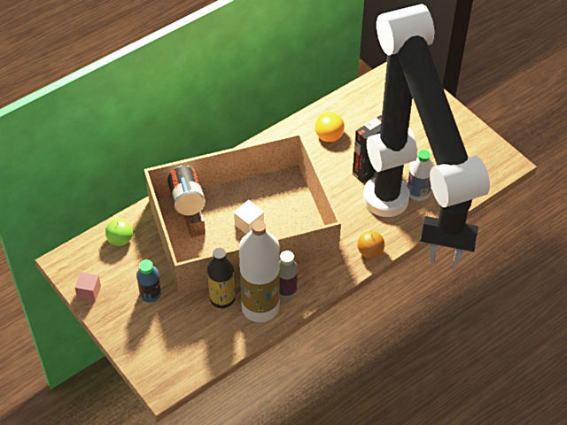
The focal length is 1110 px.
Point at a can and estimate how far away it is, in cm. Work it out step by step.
Position in the image: (186, 190)
Edge pixels: (179, 166), (192, 214)
Span in pixels = sqrt((192 - 179)^2 + (214 - 166)^2) = 50 px
Actual span ≈ 12.4 cm
Distance from the camera = focal length * actual span / span in pixels = 1110 * 12.4 / 50 = 275.3 cm
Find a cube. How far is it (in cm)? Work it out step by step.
Position in the image: (247, 216)
Edge pixels: (237, 226), (258, 208)
Span in pixels = sqrt((258 - 237)^2 + (226 - 208)^2) = 28 px
Actual span ≈ 7.0 cm
Distance from the camera = focal length * actual span / span in pixels = 1110 * 7.0 / 28 = 277.5 cm
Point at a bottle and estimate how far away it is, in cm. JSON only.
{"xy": [287, 275], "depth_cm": 252.2}
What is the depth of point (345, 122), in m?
2.95
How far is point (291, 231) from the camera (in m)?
2.72
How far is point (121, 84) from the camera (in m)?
2.74
